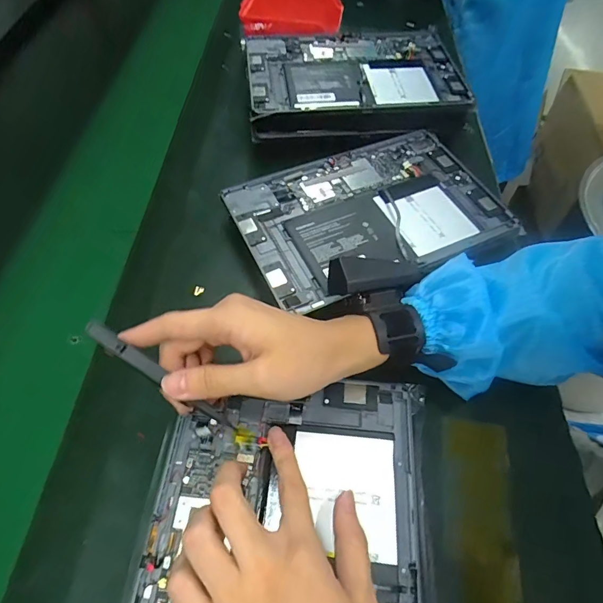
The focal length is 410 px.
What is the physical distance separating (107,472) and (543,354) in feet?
1.106

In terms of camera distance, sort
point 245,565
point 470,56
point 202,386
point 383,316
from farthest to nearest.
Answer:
point 470,56
point 383,316
point 202,386
point 245,565

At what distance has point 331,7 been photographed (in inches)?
25.99

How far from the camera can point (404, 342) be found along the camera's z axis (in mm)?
285

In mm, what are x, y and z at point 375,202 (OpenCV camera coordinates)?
(76, -101, 416)

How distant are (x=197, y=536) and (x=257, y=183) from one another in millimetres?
326

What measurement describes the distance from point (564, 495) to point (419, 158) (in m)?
0.348

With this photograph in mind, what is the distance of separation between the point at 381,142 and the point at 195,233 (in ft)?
0.766

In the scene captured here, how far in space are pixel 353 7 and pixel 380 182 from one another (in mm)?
556

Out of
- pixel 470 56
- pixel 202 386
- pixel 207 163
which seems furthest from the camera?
pixel 470 56

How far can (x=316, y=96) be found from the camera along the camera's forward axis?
468 mm

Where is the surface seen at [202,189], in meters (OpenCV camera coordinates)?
(-0.114, -0.129, 0.466)

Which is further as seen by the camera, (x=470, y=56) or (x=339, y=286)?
(x=470, y=56)

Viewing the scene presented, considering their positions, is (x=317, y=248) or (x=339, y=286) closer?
(x=339, y=286)

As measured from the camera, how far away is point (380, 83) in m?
0.486

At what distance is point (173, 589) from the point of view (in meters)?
0.201

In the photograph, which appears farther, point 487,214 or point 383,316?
point 487,214

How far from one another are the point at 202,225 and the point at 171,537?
11.58 inches

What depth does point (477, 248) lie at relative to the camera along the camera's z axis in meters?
0.394

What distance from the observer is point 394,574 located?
0.244 m

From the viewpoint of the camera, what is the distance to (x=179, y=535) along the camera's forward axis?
253 mm

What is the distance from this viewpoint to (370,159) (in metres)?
0.454

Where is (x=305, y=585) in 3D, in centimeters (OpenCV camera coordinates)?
(0.2, 14.1, 20.2)
